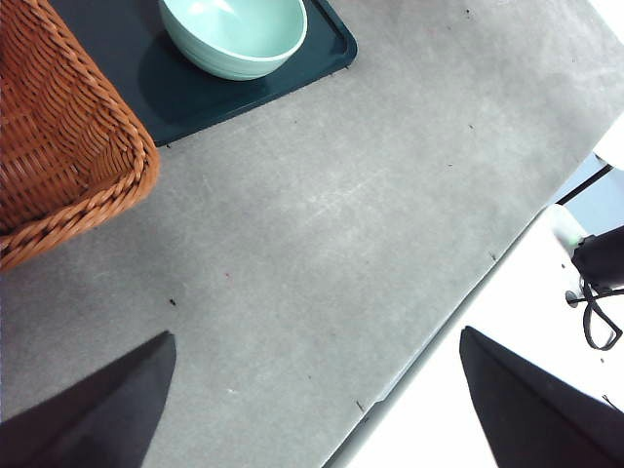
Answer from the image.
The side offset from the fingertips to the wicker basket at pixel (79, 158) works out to 16.0 centimeters left.
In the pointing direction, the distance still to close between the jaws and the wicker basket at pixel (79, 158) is 18.8 centimeters.
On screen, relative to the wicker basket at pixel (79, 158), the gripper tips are lower.
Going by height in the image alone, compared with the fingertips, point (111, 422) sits lower.
